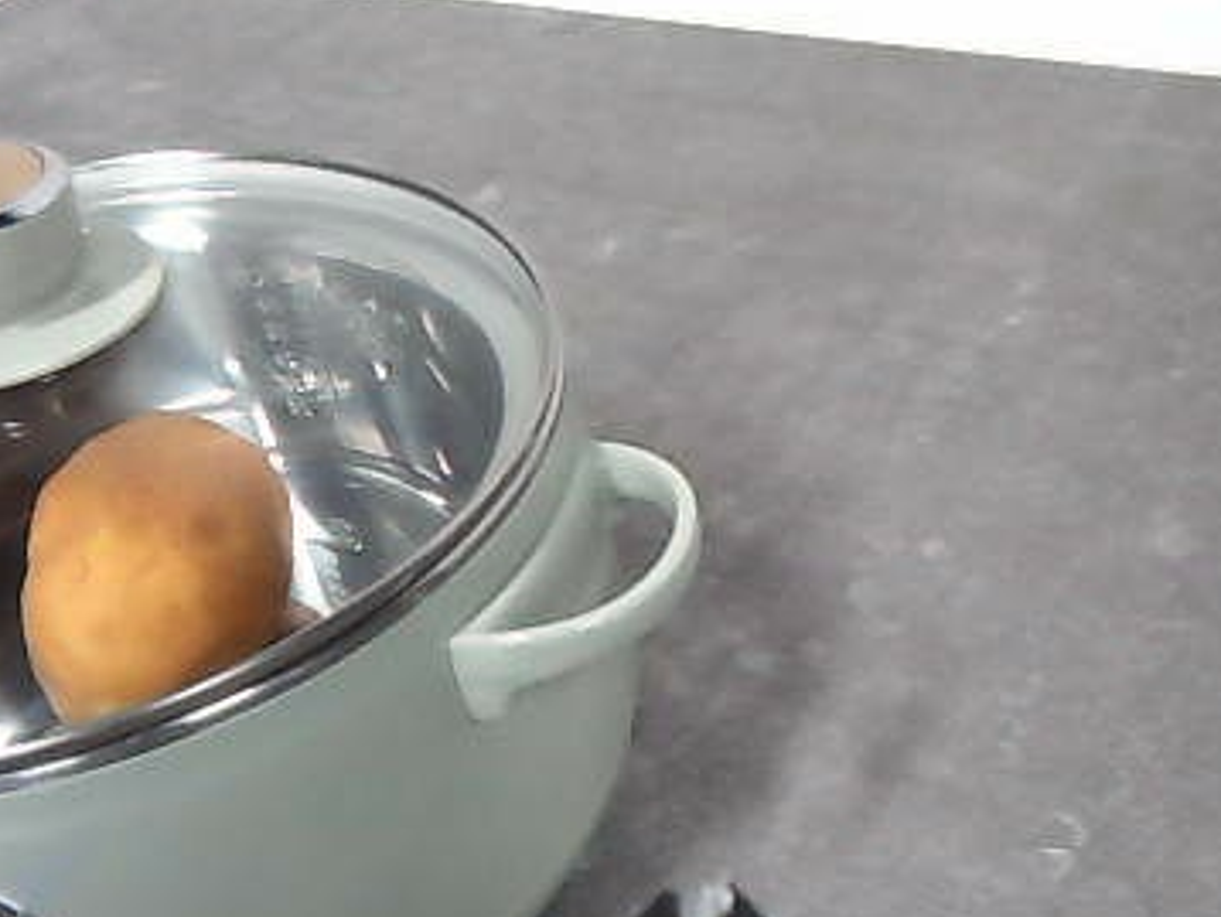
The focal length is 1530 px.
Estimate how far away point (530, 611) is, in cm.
32.5
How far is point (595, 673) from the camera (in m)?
0.37
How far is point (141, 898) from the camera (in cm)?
29.8
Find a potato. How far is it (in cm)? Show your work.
Pixel: (162, 533)
Opposite edges: (25, 598), (287, 511)
Size in pixels = sqrt((287 - 25)**2 + (598 - 511)**2) = 276 px
Actual size ~ 6.7 cm
Distance from the camera = focal length * actual size / size in pixels = 1530 * 6.7 / 276 = 37.1 cm
